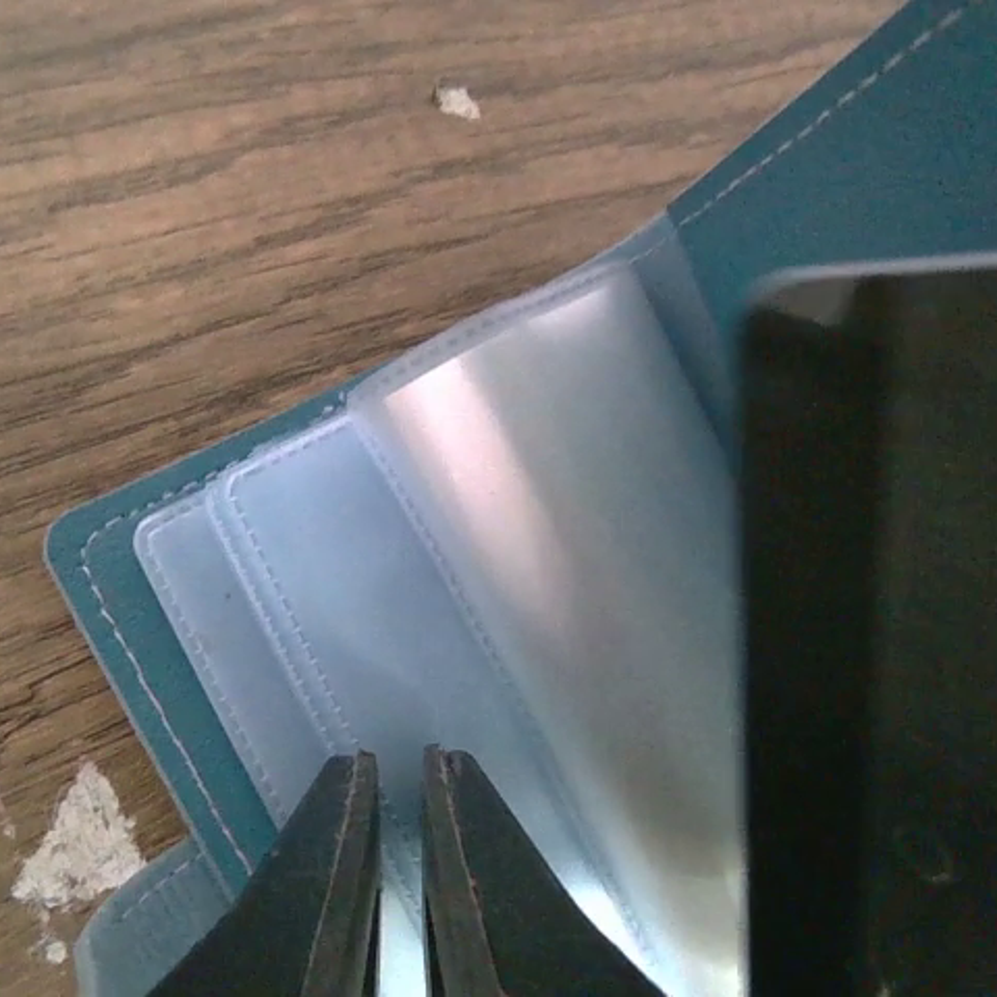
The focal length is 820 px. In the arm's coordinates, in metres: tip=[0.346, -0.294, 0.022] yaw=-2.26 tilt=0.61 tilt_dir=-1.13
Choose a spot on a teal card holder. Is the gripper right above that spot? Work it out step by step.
Teal card holder: pixel (410, 541)
Where the gripper would land: (402, 802)
Offset right in the picture ≈ -0.001 m
Offset up in the picture ≈ 0.031 m
Picture right, in the arm's axes = (cos(yaw), sin(yaw)) = (cos(-2.26), sin(-2.26)) = (-0.636, -0.772)
Picture up, in the arm's axes = (-sin(yaw), cos(yaw)) = (0.772, -0.636)
Move = offset right × picture right + offset up × picture up = -0.001 × (-0.636, -0.772) + 0.031 × (0.772, -0.636) = (0.025, -0.019) m
New position = tip + move = (0.346, -0.294) + (0.025, -0.019) = (0.371, -0.313) m
Distance to move = √(0.025² + (-0.019)²) = 0.031 m
Lined up (within 0.02 m)? 0.031 ≥ 0.02, so no
